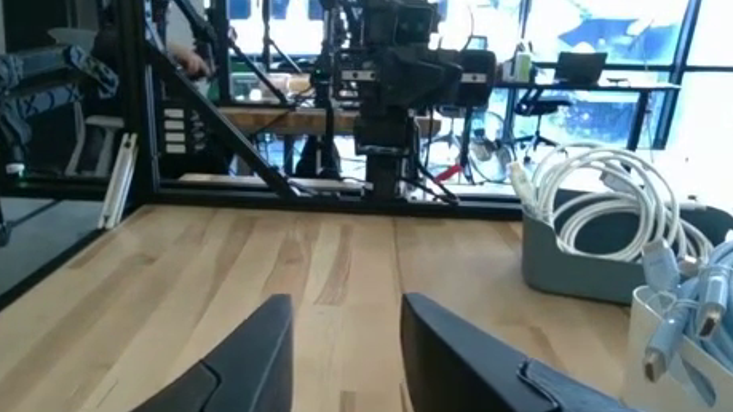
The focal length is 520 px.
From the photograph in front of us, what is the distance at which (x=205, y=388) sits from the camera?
6.4 cm

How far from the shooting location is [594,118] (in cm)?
471.2

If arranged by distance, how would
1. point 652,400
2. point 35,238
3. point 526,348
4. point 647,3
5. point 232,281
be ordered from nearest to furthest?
point 652,400 → point 526,348 → point 232,281 → point 35,238 → point 647,3

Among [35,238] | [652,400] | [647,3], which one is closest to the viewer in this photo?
[652,400]

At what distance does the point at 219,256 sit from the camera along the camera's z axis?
0.597 metres

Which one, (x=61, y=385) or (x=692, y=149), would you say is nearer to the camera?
(x=61, y=385)

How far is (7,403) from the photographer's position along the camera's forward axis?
1.075 feet

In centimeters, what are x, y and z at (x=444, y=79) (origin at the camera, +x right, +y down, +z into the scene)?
(8.3, -13.8, 58.9)

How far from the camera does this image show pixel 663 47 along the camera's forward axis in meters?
4.533

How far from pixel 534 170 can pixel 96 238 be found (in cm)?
53.8

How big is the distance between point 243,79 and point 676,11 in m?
3.895

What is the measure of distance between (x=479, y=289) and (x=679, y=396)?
0.821ft

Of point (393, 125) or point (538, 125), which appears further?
point (538, 125)

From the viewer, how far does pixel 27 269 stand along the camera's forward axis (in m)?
0.531

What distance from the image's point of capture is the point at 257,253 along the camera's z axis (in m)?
0.615

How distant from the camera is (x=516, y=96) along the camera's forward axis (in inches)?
184.32

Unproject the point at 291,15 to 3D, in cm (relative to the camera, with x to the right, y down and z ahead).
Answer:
(-59.3, -148.1, 408.0)

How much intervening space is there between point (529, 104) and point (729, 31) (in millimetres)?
1539

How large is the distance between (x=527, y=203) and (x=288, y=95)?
153.5 centimetres

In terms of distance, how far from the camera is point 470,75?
60.6 centimetres

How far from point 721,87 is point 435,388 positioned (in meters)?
5.367

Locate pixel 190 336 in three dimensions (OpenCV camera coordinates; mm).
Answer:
(-151, 112, 429)

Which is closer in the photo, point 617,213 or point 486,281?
point 486,281
